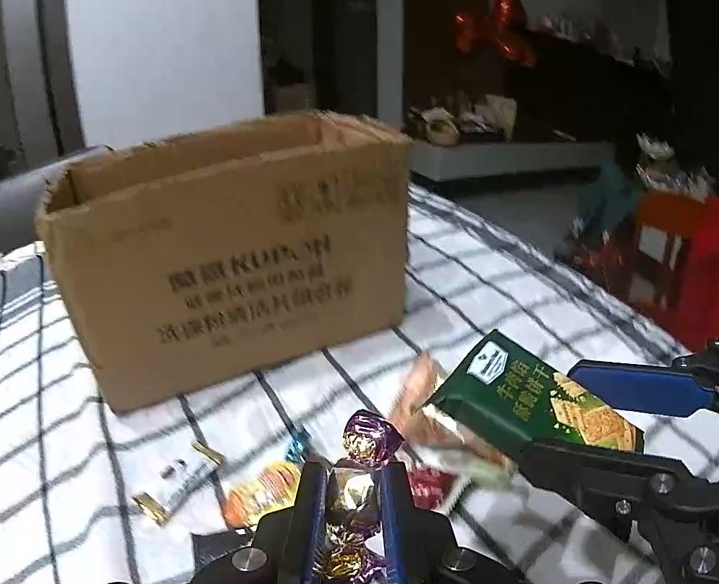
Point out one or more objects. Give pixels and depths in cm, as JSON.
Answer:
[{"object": "packet", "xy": [532, 402], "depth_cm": 14.2}, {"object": "open cardboard box", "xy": [228, 261], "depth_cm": 25.9}]

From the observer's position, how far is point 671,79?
3.26m

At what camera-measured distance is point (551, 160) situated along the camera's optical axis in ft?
9.19

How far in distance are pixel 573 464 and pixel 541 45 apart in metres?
3.23

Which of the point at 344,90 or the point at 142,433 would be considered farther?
the point at 344,90

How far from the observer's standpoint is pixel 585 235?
0.60m

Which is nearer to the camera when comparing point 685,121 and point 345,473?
point 345,473

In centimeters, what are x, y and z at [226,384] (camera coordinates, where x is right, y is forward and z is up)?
(-9.6, 30.5, -6.5)

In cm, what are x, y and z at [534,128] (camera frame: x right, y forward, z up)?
(120.8, 280.6, 117.9)

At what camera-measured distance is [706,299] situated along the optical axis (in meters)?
0.51

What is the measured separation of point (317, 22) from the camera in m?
3.06

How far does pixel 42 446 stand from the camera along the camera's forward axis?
0.25 m

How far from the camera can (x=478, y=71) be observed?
2522 mm

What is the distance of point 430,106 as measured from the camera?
8.437 feet

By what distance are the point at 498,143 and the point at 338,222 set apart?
8.270ft

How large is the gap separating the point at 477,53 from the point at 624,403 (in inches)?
112.54

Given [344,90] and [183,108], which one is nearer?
[183,108]

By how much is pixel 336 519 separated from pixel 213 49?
1.48 meters
